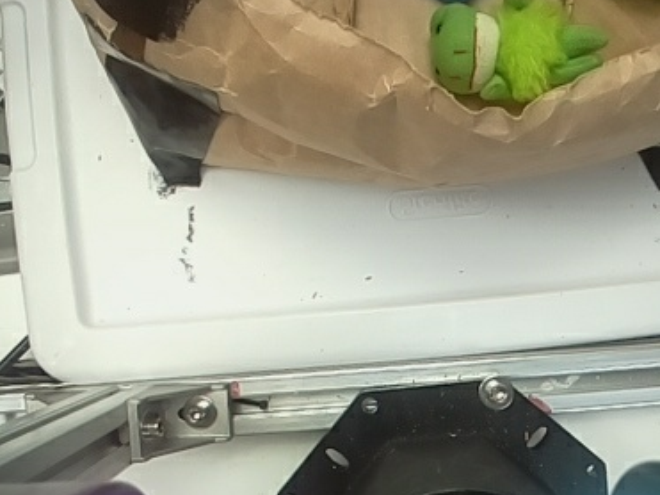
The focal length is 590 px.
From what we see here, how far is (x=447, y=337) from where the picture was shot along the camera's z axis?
26.6cm

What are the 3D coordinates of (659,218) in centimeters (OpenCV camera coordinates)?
(15.3, -1.5, 26.5)

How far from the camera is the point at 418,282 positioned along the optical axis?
272 mm

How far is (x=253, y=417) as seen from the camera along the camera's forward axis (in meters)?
0.27

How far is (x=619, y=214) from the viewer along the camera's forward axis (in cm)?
26.7

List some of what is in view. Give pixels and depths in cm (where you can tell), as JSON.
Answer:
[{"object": "white tray", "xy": [449, 260], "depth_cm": 27.2}, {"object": "green frog toy", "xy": [515, 47]}, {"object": "paper bag", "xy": [413, 98]}]

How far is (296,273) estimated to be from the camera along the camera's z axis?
0.28 meters

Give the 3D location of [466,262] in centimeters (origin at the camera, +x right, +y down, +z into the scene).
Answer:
(6.3, 0.7, 27.1)

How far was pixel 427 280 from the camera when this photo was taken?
0.27 meters

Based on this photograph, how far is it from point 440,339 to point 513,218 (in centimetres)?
6.6

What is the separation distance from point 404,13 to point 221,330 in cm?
16.8

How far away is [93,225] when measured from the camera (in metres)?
0.29

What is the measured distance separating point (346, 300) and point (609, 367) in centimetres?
12.6

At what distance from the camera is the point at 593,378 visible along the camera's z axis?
0.850 ft

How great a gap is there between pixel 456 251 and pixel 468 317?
3.1 centimetres
